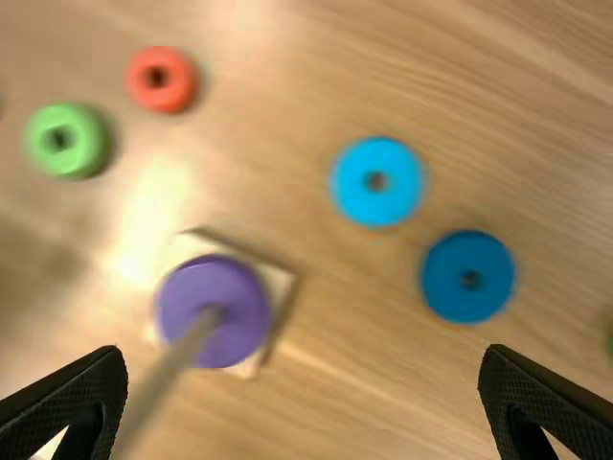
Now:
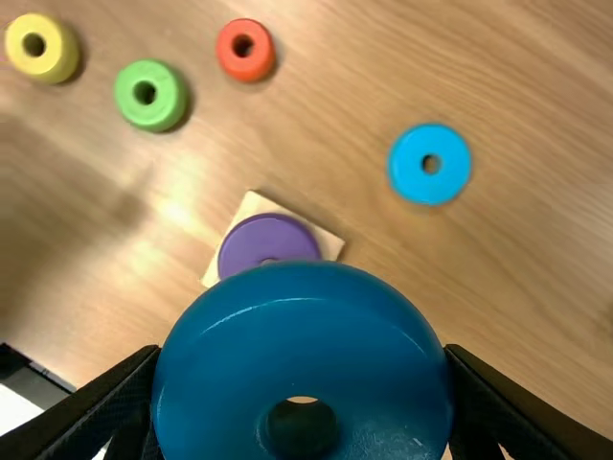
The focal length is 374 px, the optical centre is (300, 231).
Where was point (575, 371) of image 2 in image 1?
hidden
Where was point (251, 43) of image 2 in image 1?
[167, 72]
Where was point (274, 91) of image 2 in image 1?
[200, 120]
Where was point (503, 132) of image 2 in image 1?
[457, 138]
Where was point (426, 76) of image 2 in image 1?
[365, 85]
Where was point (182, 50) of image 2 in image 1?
[97, 87]
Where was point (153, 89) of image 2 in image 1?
[70, 133]
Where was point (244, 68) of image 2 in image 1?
[164, 99]
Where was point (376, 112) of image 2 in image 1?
[314, 131]
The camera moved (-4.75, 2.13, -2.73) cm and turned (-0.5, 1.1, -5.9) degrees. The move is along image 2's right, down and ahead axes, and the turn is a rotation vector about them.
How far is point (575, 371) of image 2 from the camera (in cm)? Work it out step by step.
In image 1: hidden, so can't triangulate
Depth by eye ≈ 31.6 cm
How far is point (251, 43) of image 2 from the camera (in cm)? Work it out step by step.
In image 1: (167, 72)
Lens distortion: small
Without the rotation = (167, 72) rotated by (0.5, -1.1, 5.9) degrees = (176, 54)
Shift in x = 176 - 251 = -75 px
Pixels from centre = 176 - 300 = -124 px
Depth = (focal length · move right - pixels from centre · move ahead) / shift = (374 · (-4.75) - (-124) · (-2.73)) / (-75) = (-1776.5 - 338.52) / (-75) = -2115.02 / (-75) = 28.2 cm
